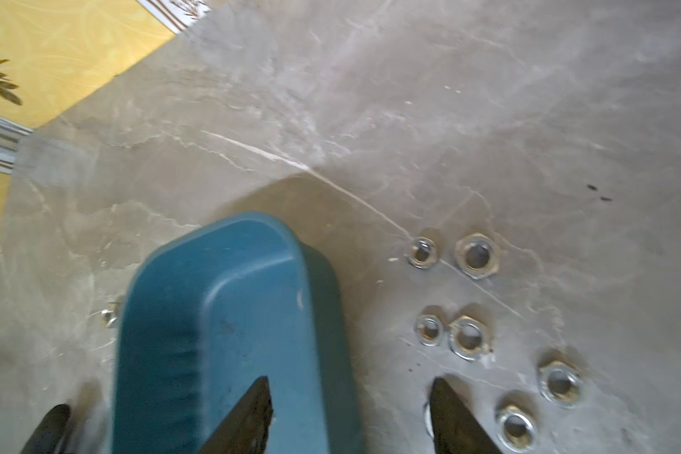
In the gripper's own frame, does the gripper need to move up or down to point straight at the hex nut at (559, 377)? Down
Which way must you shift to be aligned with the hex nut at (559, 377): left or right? Right
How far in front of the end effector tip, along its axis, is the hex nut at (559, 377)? ~40 mm
